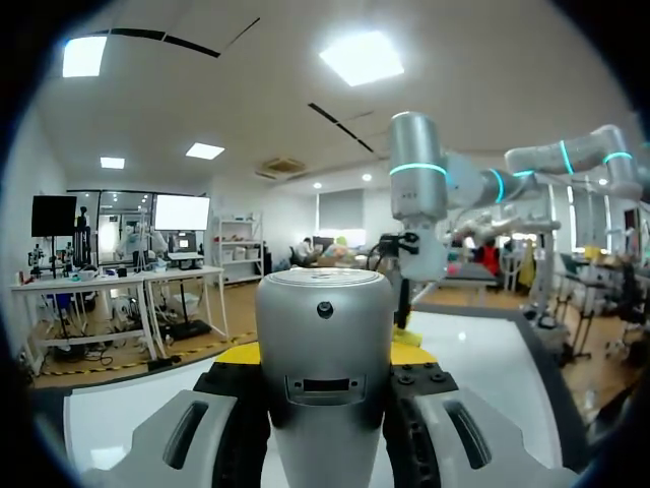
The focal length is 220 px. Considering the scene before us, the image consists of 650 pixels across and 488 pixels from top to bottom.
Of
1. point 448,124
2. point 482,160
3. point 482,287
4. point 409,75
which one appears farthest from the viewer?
point 482,160

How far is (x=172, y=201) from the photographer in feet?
5.64

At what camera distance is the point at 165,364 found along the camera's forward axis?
1.18 metres

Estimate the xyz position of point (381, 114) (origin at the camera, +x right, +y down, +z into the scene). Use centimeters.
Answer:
(66.5, -177.9, 232.9)

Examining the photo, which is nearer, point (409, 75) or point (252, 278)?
point (409, 75)

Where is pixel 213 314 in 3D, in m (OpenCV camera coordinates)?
(-1.620, 0.880, 2.600)

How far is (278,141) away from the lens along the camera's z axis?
3.14m

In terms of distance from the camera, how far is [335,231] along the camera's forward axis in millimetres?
5758

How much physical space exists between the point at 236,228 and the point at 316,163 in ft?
8.10

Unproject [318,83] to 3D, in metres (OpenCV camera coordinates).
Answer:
(-0.123, -1.763, 1.759)

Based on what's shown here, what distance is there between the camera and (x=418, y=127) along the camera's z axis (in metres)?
0.29

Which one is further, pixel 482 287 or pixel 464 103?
pixel 464 103

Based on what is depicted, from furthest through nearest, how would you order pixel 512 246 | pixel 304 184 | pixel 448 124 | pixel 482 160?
pixel 304 184, pixel 512 246, pixel 482 160, pixel 448 124

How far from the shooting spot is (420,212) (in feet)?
0.96

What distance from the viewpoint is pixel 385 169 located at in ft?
13.66

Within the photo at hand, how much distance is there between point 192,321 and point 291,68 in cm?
293.7

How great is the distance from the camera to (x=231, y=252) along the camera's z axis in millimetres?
4452

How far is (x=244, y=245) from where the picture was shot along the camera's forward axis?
4.96 metres

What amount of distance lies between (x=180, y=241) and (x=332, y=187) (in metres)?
4.33

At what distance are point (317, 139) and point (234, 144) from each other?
4.628 feet

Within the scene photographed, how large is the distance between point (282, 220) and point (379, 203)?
2.63 meters

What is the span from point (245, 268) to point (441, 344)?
5.15 meters

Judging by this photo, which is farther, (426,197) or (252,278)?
(252,278)
